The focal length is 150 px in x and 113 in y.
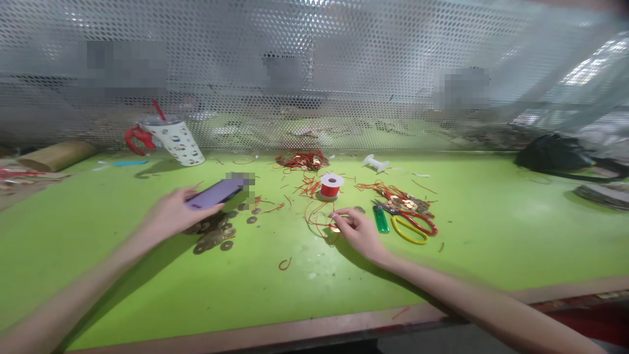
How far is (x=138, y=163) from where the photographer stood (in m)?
0.517

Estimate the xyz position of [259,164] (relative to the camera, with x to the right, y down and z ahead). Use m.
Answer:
(-0.204, -0.058, 0.546)

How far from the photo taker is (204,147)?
602 mm

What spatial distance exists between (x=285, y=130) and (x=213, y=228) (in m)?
0.688

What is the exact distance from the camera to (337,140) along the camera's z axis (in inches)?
34.56

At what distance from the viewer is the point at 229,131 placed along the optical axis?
700mm

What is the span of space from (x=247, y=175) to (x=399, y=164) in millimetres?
554

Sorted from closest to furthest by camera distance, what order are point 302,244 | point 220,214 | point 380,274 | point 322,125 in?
point 380,274
point 302,244
point 220,214
point 322,125

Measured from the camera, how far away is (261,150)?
623 mm

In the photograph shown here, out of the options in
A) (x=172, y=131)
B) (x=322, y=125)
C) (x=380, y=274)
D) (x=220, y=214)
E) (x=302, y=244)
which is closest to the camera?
(x=380, y=274)

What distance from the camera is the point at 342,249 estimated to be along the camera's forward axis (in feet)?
0.966

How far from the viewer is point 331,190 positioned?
43.2 centimetres

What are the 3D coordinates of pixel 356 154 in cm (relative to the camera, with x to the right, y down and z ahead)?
(16.9, -12.9, 66.8)

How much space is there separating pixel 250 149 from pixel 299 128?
13.16 inches

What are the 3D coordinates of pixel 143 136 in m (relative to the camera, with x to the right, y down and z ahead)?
(-0.446, -0.138, 0.398)

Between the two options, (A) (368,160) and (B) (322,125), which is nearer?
(A) (368,160)

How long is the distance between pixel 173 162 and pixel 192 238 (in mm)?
396

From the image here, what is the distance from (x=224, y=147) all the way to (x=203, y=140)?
12.1cm

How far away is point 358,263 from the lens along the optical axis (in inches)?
10.87

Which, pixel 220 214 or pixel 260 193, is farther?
pixel 260 193

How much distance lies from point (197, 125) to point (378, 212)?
3.018 ft

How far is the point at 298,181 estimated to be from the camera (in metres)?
0.481

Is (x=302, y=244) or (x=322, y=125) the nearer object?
(x=302, y=244)
